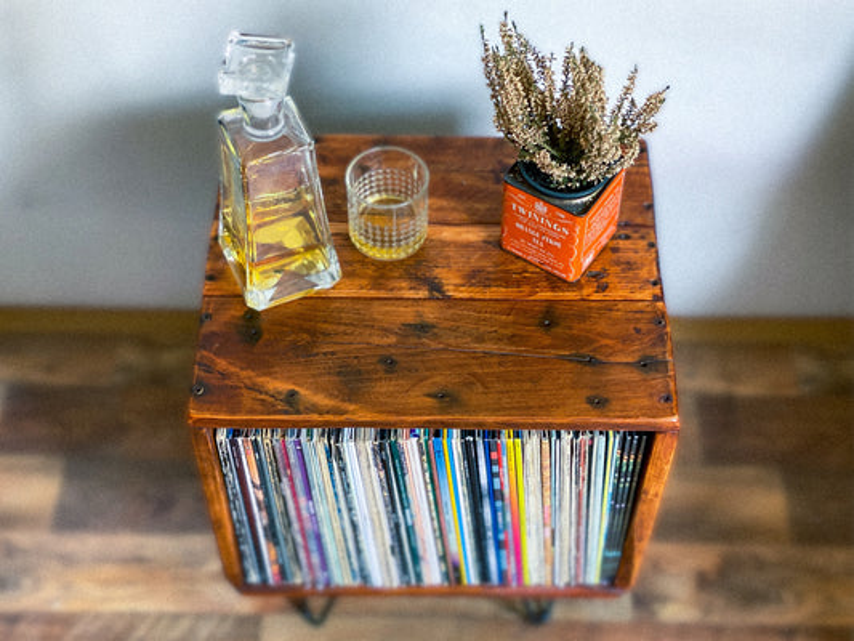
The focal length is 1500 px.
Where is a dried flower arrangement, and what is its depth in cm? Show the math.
Pixel: (564, 112)
Opposite edges: (481, 39), (633, 161)
Span in the image = √((633 - 481)² + (161 - 39)²) = 195 px
Actual span ≈ 16.4 cm
Distance = focal length × actual span / span in the image = 1500 × 16.4 / 195 = 126.2 cm
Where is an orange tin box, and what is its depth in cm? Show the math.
Pixel: (558, 226)
Opposite edges: (502, 221), (616, 229)
Span in the image = √((616 - 502)² + (229 - 221)²) = 114 px
Actual span ≈ 10.0 cm
Distance = focal length × actual span / span in the image = 1500 × 10.0 / 114 = 131.6 cm
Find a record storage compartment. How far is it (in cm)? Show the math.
Pixel: (439, 406)
Opposite edges: (199, 463), (670, 353)
Span in the image = √((670 - 199)² + (463 - 353)²) = 484 px
Actual span ≈ 43.4 cm
Distance = focal length × actual span / span in the image = 1500 × 43.4 / 484 = 134.5 cm
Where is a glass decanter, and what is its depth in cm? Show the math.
Pixel: (269, 180)
Opposite edges: (250, 36), (286, 298)
Span in the image = √((286 - 250)² + (298 - 36)²) = 264 px
Actual span ≈ 22.6 cm
Distance = focal length × actual span / span in the image = 1500 × 22.6 / 264 = 128.4 cm
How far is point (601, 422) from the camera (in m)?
1.27
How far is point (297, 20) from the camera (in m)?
1.44
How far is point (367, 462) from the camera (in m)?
1.35
